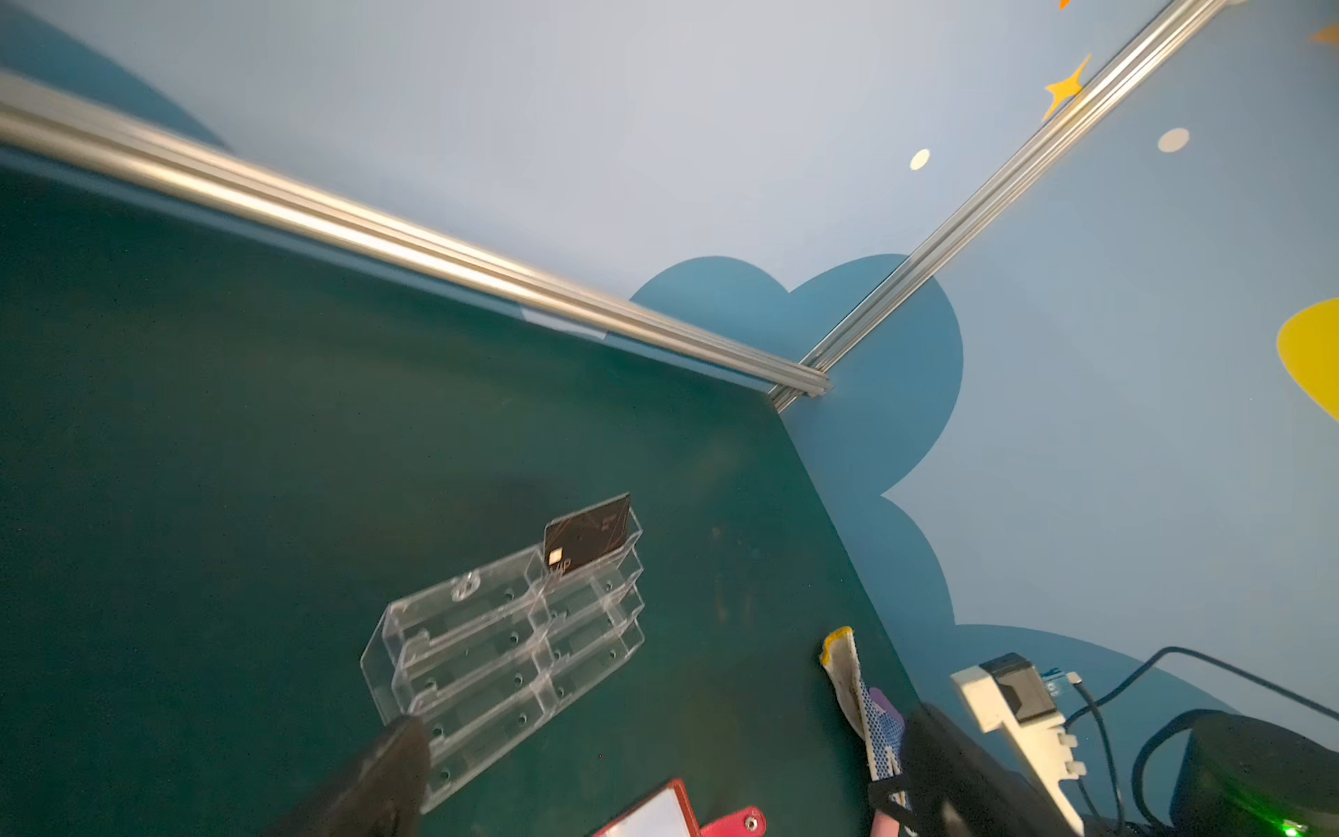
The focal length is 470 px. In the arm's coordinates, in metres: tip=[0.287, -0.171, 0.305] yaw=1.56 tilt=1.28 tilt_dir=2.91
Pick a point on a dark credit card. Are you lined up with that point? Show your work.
Dark credit card: pixel (583, 536)
Spot straight below the gripper: (368, 831)
Gap right in the picture ~ 0.075 m
Gap up in the picture ~ 0.172 m
Picture right, in the arm's axes = (cos(yaw), sin(yaw)) = (cos(1.56), sin(1.56)) = (0.011, 1.000)
Picture up, in the arm's axes = (-sin(yaw), cos(yaw)) = (-1.000, 0.011)
Move = gap right * picture right + gap up * picture up = 0.075 * (0.011, 1.000) + 0.172 * (-1.000, 0.011) = (-0.171, 0.077) m
Goal = tip + move = (0.287, -0.171) + (-0.171, 0.077) = (0.116, -0.094) m
Length of the move = sqrt((-0.171)**2 + 0.077**2) = 0.188 m
Lined up (within 0.02 m)? 0.188 >= 0.02, so no
